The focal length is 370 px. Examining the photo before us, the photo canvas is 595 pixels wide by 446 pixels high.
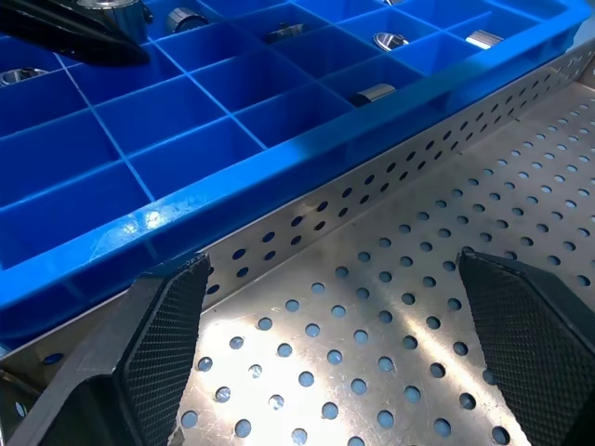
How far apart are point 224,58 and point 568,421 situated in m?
0.284

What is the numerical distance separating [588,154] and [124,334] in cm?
31.4

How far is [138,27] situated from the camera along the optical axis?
0.751 ft

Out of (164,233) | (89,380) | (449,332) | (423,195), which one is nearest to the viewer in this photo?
(89,380)

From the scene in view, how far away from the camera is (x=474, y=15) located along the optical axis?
0.290 m

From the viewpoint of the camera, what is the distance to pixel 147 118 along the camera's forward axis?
0.219 metres

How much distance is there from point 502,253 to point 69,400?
21.3cm

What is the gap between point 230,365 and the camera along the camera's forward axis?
16.3 centimetres

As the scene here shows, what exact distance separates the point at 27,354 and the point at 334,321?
4.89 inches

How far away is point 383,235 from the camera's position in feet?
0.687

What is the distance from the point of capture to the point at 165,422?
7.1 cm

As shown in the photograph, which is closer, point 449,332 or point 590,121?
point 449,332

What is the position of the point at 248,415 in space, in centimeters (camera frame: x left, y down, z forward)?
(1.7, 8.0, 15.0)

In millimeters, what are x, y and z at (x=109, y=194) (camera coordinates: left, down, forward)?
(89, -13, 179)

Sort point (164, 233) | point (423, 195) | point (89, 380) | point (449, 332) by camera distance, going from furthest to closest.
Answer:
point (423, 195), point (449, 332), point (164, 233), point (89, 380)

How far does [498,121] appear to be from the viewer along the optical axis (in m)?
0.262

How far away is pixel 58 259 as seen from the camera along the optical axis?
0.125 m

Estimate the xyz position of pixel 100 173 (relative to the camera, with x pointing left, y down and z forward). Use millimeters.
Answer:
(88, -23, 170)

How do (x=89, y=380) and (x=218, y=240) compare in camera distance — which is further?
(x=218, y=240)

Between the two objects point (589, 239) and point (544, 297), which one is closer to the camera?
point (544, 297)

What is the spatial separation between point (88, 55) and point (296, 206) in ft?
0.463

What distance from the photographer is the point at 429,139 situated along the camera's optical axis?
0.212 meters

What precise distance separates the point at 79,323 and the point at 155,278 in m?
0.081
